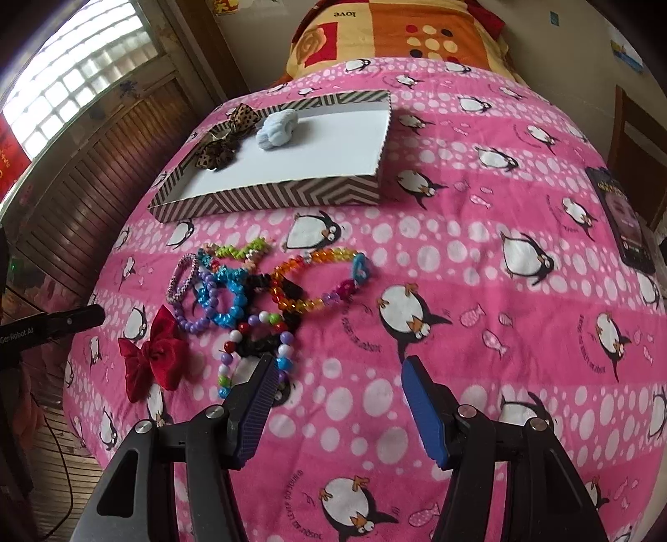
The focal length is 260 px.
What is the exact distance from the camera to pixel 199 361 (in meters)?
0.195

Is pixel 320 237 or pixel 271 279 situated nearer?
pixel 271 279

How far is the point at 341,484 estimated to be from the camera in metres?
0.131

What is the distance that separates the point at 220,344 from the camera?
19.7cm

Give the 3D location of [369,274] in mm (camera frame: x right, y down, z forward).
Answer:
(26, -16, 194)

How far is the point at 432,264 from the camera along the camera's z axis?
18.6 centimetres

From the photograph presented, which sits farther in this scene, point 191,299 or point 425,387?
point 191,299

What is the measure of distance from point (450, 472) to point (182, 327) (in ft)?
0.806

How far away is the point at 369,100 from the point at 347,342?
1.149 ft

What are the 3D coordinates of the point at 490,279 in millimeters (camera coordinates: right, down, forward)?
(117, -13, 169)

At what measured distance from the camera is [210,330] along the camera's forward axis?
8.12 inches

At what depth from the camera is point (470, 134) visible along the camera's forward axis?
25.1 centimetres

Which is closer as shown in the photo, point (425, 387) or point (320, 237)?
point (425, 387)

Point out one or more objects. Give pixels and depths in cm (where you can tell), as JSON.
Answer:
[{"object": "phone", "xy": [621, 217]}, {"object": "striped shallow box", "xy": [267, 195], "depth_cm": 23.4}, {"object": "patterned orange quilt", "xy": [396, 37]}, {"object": "multicoloured bead bracelet", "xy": [254, 350]}, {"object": "pale blue scrunchie", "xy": [277, 129], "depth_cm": 28.6}, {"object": "red velvet bow", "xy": [152, 355], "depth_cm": 19.1}]

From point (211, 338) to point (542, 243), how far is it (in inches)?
11.96

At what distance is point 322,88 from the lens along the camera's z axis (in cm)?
36.8

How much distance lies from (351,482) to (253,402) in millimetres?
100

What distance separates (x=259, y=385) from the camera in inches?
3.63
